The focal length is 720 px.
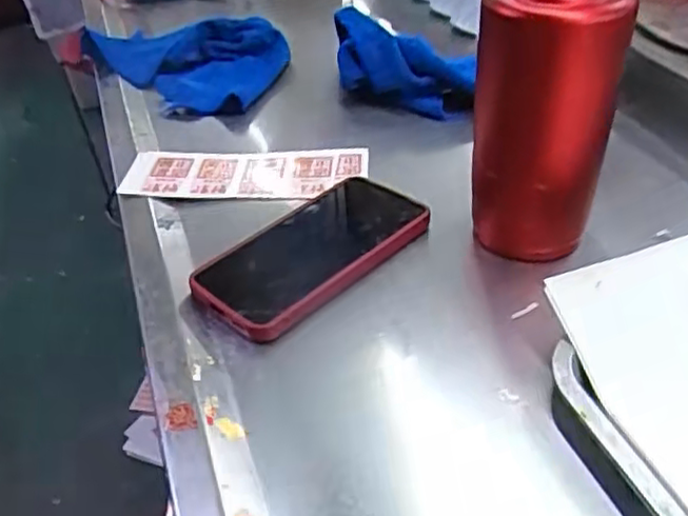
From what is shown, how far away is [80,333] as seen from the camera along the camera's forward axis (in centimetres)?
152.4

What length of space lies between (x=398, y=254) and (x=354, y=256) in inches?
1.19

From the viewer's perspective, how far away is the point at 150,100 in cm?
73.1

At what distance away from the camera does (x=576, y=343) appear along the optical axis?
40.0cm

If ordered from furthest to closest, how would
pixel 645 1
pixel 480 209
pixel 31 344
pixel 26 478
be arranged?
pixel 31 344 > pixel 26 478 > pixel 645 1 > pixel 480 209

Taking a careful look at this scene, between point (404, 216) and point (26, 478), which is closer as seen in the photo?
point (404, 216)

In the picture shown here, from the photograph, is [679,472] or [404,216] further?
[404,216]

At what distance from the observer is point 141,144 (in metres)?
0.67

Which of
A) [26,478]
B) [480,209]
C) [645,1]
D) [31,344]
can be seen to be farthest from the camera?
[31,344]

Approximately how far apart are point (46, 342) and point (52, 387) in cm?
12.5

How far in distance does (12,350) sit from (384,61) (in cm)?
118.9

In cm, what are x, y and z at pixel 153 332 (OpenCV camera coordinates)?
(-11.9, 4.6, 44.1)

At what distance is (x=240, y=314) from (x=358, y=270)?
0.278ft

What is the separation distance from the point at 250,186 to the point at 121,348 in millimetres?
972

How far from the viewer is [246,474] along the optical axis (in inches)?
14.41

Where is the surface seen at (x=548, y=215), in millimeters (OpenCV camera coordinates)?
(134, -28, 479)

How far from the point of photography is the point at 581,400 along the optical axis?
376 mm

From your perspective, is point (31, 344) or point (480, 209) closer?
point (480, 209)

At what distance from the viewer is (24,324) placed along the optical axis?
1566mm

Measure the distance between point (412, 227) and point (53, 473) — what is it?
100.1 cm

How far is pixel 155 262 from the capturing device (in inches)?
20.29

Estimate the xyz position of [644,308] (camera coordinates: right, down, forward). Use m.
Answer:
(0.169, 0.028, 0.413)

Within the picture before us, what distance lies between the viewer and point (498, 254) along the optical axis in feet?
1.62
